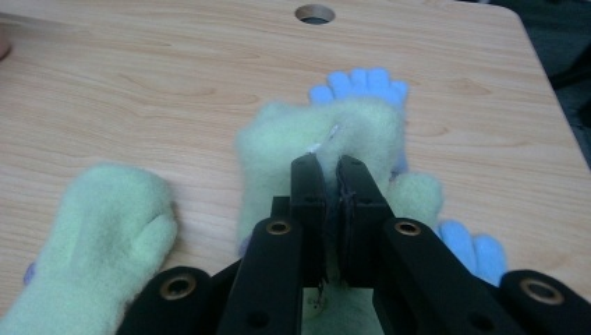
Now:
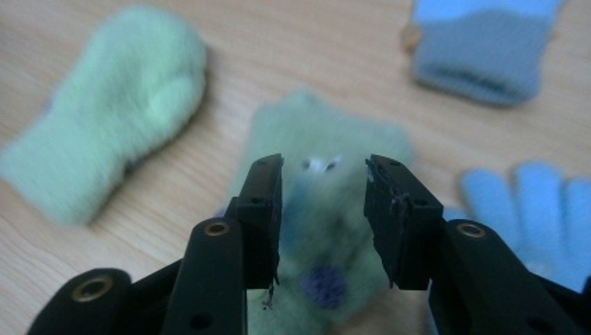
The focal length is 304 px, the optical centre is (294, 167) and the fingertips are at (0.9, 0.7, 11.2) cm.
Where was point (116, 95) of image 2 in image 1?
[104, 248]
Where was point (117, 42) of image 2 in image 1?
[94, 202]
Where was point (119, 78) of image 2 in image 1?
[103, 233]
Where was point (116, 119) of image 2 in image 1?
[109, 269]
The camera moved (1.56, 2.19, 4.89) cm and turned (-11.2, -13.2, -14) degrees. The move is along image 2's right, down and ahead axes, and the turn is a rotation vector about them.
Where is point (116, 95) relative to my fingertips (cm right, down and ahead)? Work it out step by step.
Match in image 1: (104, 248)
Lens distortion: small
Without the rotation = (104, 248) rotated by (11.2, 13.2, 14) degrees = (187, 148)
Disparity in x = 187 - 116 = 71 px
Pixels from centre = 187 - 294 = -107 px
Depth = (focal length * move right - pixels from centre * move ahead) / disparity = (304 * 1.56 - (-107) * 4.89) / 71 = (474.24 - (-523.23)) / 71 = 997.47 / 71 = 14.0 cm
Right of the camera = (x - centre x) * depth / focal length = (116 - 294) * 14.0 / 304 = -8.2 cm
Down from the camera = (y - centre y) * depth / focal length = (95 - 167) * 14.0 / 304 = -3.3 cm
Offset = (right, down, depth) - fingertips = (-8.2, -3.3, 14.0) - (0.9, 0.7, 11.2) = (-9.1, -4.0, 2.8) cm
Between the fingers? no
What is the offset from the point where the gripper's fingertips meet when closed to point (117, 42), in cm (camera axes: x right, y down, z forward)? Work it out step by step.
Match in image 1: (94, 202)
Lens distortion: small
Without the rotation = (94, 202) rotated by (11.2, 13.2, 14) degrees = (185, 106)
Disparity in x = 185 - 117 = 68 px
Pixels from centre = 185 - 294 = -109 px
Depth = (focal length * move right - pixels from centre * move ahead) / disparity = (304 * 1.56 - (-109) * 4.89) / 68 = (474.24 - (-533.01)) / 68 = 1007.25 / 68 = 14.8 cm
Right of the camera = (x - centre x) * depth / focal length = (117 - 294) * 14.8 / 304 = -8.6 cm
Down from the camera = (y - centre y) * depth / focal length = (42 - 167) * 14.8 / 304 = -6.1 cm
Offset = (right, down, depth) - fingertips = (-8.6, -6.1, 14.8) - (0.9, 0.7, 11.2) = (-9.5, -6.8, 3.6) cm
Between the fingers? no
